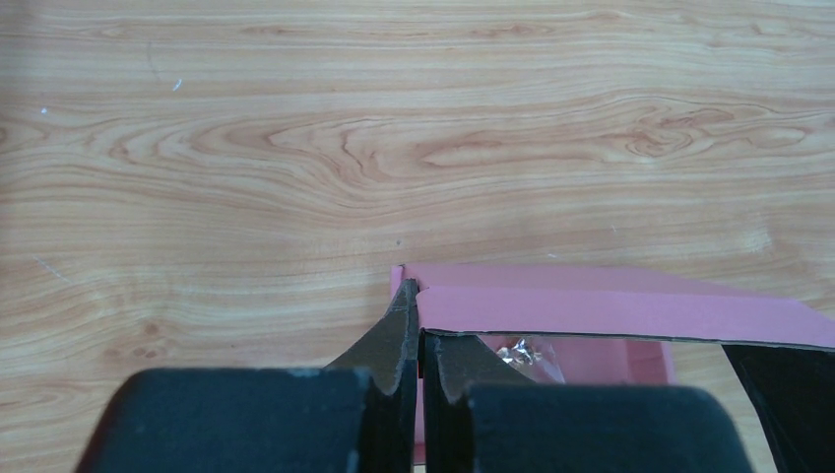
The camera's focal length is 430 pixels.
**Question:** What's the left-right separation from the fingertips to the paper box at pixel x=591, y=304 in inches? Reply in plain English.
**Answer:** Roughly 1.9 inches to the right for the paper box at pixel x=591, y=304.

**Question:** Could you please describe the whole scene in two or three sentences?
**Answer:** A dark gripper is at a pink box on a light wood-grain surface, with the box's pink lid or flap raised. Inside the box, something shiny in clear plastic is partly visible. The rest of the surface is mostly bare, apart from a few small pale marks.

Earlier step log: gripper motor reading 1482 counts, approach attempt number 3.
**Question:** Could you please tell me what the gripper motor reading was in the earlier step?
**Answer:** It was 1482 counts.

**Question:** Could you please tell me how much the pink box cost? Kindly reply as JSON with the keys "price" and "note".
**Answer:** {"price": null, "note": "The price of the pink box can't be told from the photo."}

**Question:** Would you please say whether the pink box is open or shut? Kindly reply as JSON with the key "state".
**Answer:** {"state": "open"}

